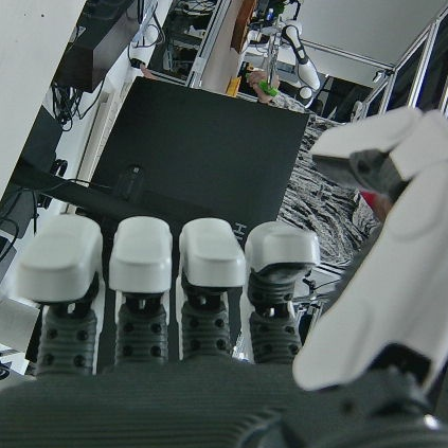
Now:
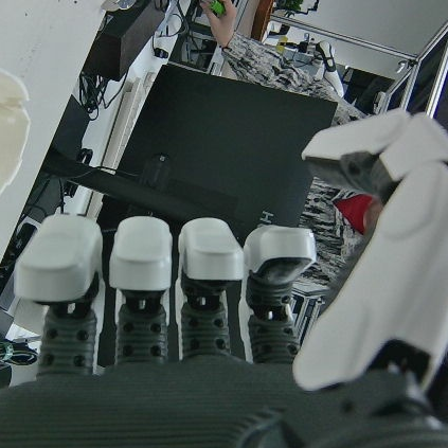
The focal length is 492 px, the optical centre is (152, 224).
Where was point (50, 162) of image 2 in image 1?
[21, 174]
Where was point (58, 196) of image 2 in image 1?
[31, 208]
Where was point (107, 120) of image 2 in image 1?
[82, 131]
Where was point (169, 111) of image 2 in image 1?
[144, 123]
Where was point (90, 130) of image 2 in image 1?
[64, 142]
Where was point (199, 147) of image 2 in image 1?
[173, 159]
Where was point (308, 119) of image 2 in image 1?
[280, 131]
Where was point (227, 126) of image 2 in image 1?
[200, 138]
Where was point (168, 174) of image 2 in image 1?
[142, 185]
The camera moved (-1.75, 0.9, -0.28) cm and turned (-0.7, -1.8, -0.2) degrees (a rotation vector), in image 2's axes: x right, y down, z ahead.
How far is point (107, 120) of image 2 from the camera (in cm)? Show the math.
Same point in image 1: (82, 131)
Lens distortion: small
With the camera's turn undone = (82, 131) rotated by (0.7, 1.8, 0.2) degrees = (98, 125)
Shift in x = 98 − 107 = -9 px, too small to triangulate
Depth by eye ≈ 101.4 cm
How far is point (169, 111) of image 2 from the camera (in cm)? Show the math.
Same point in image 1: (144, 123)
Lens distortion: small
With the camera's turn undone = (144, 123) rotated by (0.7, 1.8, 0.2) degrees = (160, 117)
Shift in x = 160 − 169 = -9 px, too small to triangulate
Depth by eye ≈ 85.8 cm
